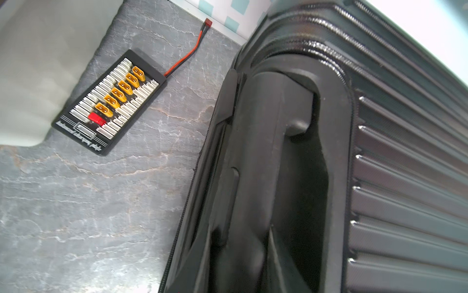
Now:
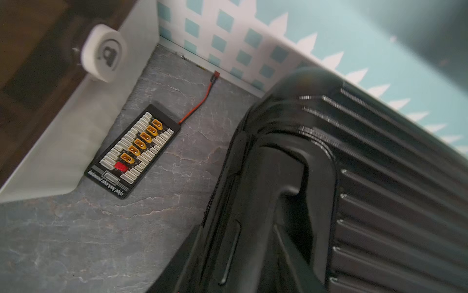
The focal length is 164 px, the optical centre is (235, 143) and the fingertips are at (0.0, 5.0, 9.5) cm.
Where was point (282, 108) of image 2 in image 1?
[282, 24]
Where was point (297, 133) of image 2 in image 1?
[304, 51]
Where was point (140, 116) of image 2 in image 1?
[117, 63]
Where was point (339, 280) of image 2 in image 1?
[361, 223]
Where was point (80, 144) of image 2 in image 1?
[42, 85]
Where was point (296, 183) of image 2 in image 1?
[304, 116]
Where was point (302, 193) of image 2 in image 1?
[312, 128]
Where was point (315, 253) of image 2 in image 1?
[332, 196]
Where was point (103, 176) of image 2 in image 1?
[75, 128]
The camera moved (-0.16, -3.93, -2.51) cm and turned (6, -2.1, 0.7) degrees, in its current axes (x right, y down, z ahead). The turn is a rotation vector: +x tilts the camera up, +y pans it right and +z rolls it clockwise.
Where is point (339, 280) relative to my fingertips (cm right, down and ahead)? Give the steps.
Match in image 1: (361, 223)
Lens distortion: small, but non-square pixels can throw off triangulation
Estimated depth ≈ 12.0 cm
Right of the camera ≈ 7.6 cm
Down from the camera ≈ 9.5 cm
From the fingertips = (right, down, depth) − fingertips = (7.6, 9.5, 12.0) − (0.0, 5.0, 9.5) = (7.6, 4.5, 2.5) cm
Between the fingers? no
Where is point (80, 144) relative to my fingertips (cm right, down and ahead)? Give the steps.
Match in image 1: (42, 85)
Lens distortion: small
With the camera's turn undone = (42, 85) rotated by (-6, 2.1, -0.7) degrees = (60, 108)
Parallax in y = 108 − 144 = -36 px
Pixels from centre = 108 − 143 = -35 px
Depth = (focal length × move down − pixels from centre × move ahead) ÷ parallax = (164 × (-3.93) − (-35) × (-2.51)) ÷ (-36) = (-644.52 − 87.85) ÷ (-36) = -732.37 ÷ (-36) = 20.3 cm
Right of the camera = (x − centre x) × depth ÷ focal length = (80 − 235) × 20.3 ÷ 164 = -19.2 cm
Down from the camera = (y − centre y) × depth ÷ focal length = (144 − 143) × 20.3 ÷ 164 = 0.1 cm
From the fingertips = (right, down, depth) − fingertips = (-19.2, 0.1, 20.3) − (0.0, 5.0, 9.5) = (-19.2, -4.9, 10.8) cm
Between the fingers? no
